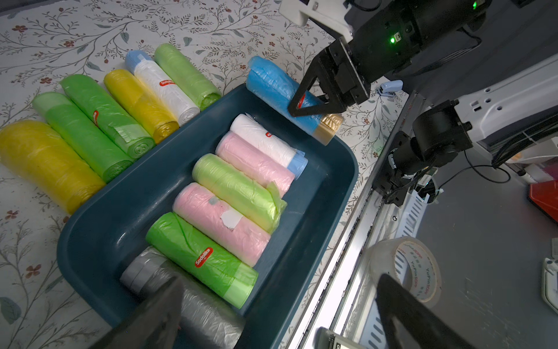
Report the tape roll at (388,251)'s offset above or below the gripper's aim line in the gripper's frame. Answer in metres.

You'd move 0.158 metres down.

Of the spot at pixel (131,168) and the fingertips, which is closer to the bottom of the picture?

The fingertips are nearer the bottom of the picture than the spot at pixel (131,168).

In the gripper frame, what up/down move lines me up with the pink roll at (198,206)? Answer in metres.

You'd move 0.061 metres down.

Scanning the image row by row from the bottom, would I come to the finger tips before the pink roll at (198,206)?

Yes.

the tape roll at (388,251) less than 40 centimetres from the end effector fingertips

yes

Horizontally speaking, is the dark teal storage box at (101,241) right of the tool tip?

no

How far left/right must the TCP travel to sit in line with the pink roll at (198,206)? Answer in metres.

About 0.103 metres to the left, I think.

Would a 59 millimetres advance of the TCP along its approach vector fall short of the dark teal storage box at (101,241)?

yes

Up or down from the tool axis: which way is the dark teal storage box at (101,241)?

It's down.

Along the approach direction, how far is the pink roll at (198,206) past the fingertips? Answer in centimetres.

The pink roll at (198,206): 14.4 centimetres.

